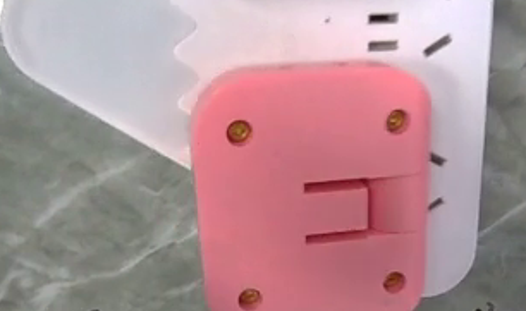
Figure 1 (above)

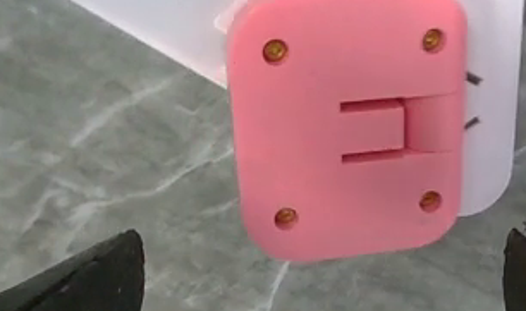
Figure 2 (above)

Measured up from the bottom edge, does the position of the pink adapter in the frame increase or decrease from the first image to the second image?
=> increase
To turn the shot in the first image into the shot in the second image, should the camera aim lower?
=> yes
